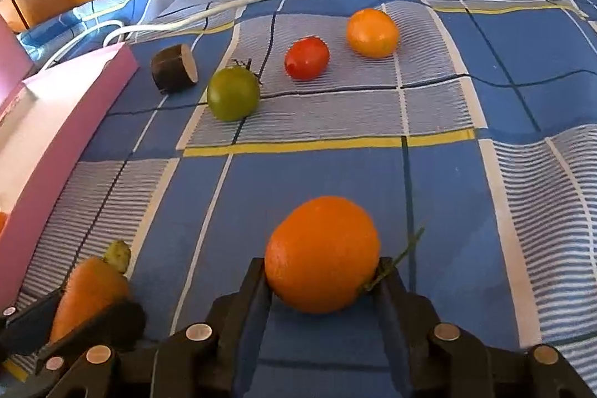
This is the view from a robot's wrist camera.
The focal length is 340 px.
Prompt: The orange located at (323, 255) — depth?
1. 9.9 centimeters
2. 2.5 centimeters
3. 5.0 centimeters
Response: 1.

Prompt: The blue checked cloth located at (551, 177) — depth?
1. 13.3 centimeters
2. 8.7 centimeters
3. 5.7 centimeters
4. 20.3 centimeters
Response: 1.

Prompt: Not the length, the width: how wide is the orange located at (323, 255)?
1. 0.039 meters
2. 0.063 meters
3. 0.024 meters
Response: 1.

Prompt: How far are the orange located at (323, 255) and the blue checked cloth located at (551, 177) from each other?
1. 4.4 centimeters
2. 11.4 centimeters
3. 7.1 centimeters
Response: 2.

